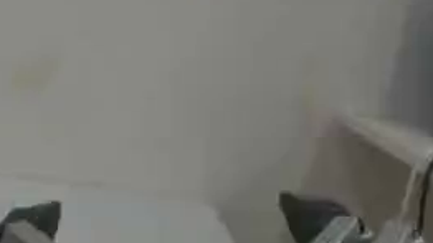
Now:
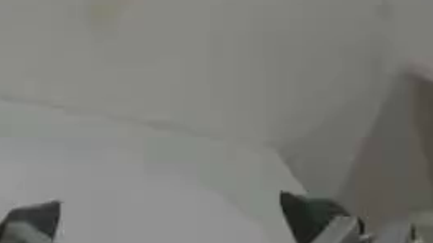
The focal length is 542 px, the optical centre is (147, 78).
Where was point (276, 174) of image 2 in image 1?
[213, 230]
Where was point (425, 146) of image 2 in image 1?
[359, 192]
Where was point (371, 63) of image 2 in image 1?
[300, 115]
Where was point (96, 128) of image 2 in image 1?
[32, 194]
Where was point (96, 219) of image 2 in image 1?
out of view
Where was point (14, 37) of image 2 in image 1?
out of view
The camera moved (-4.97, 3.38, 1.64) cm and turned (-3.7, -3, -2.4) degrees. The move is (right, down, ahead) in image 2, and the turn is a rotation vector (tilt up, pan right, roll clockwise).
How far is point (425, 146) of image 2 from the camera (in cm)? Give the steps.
Match in image 1: (359, 192)
Lens distortion: small
Corrected for the turn = (359, 192) rotated by (3.7, 3, 2.4) degrees = (385, 167)
Shift in x = 385 - 425 = -40 px
Pixels from centre = 385 - 147 = 238 px
Depth = (focal length × move right - pixels from centre × move ahead) / shift = (542 × (-4.97) - 238 × 1.64) / (-40) = (-2693.74 - 390.32) / (-40) = -3084.06 / (-40) = 77.1 cm
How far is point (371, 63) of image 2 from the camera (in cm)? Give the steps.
Match in image 1: (300, 115)
Lens distortion: small
Corrected for the turn = (300, 115) rotated by (3.7, 3, 2.4) degrees = (330, 87)
Shift in x = 330 - 371 = -41 px
Pixels from centre = 330 - 147 = 183 px
Depth = (focal length × move right - pixels from centre × move ahead) / shift = (542 × (-4.97) - 183 × 1.64) / (-41) = (-2693.74 - 300.12) / (-41) = -2993.86 / (-41) = 73.0 cm
